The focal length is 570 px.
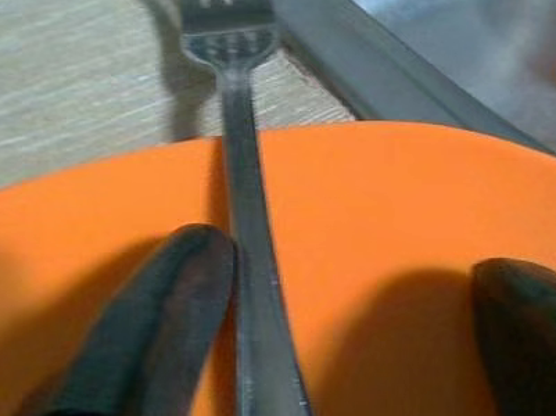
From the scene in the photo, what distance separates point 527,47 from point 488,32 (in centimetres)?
3.2

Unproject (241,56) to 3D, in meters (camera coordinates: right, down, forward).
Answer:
(-0.010, -0.042, 0.160)

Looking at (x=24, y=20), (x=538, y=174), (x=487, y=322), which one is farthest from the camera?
(x=24, y=20)

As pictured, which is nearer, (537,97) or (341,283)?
(341,283)

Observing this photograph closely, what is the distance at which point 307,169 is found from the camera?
0.404ft

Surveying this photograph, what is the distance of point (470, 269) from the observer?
10.8cm

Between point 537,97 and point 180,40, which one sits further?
point 537,97

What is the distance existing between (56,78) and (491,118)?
0.122 m

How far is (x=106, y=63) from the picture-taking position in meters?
0.167

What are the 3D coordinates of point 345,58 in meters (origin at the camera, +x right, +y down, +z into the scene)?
(0.020, -0.044, 0.170)

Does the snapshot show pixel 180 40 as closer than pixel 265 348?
No

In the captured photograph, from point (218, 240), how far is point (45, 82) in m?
0.093

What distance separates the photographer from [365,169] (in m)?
0.122

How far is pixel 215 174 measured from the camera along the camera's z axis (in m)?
0.126

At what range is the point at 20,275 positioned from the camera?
0.109m

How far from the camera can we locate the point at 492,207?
0.115 meters

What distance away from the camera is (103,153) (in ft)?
0.479

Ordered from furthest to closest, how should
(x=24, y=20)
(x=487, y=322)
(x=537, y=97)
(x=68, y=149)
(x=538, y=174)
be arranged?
1. (x=537, y=97)
2. (x=24, y=20)
3. (x=68, y=149)
4. (x=538, y=174)
5. (x=487, y=322)

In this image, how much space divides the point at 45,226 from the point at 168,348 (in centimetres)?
6.0

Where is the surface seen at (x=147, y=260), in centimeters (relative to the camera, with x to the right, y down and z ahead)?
(-2.1, 0.8, 9.0)

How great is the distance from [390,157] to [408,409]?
0.054 m

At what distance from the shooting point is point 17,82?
16.3cm

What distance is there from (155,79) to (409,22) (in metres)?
0.336
